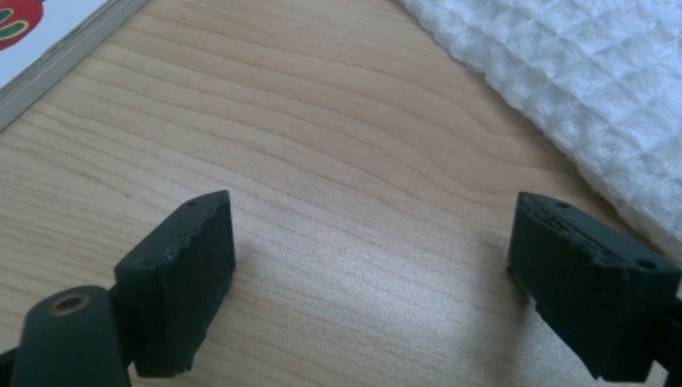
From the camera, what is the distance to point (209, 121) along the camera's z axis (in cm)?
12.7

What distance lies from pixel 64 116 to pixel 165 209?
58mm

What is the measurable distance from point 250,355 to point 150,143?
0.078 metres

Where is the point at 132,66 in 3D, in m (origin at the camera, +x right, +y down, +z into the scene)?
(-0.081, -0.050, 0.141)

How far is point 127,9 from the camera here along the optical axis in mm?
153

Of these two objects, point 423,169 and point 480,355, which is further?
point 423,169

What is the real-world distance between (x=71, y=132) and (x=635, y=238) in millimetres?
188

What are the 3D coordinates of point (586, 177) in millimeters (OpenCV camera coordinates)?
(78, -5, 116)

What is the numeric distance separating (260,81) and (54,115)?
0.073 meters

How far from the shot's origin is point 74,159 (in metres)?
0.120

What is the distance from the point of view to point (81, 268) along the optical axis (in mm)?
102

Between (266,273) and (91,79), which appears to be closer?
(266,273)

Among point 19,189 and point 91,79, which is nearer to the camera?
point 19,189

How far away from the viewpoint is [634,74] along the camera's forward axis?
11.5cm

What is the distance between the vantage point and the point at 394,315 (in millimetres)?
95

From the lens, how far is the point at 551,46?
0.406ft

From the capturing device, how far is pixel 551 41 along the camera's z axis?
124mm

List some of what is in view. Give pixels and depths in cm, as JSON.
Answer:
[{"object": "book", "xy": [36, 41], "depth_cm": 13.1}, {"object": "cloth", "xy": [591, 83], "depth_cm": 11.7}]
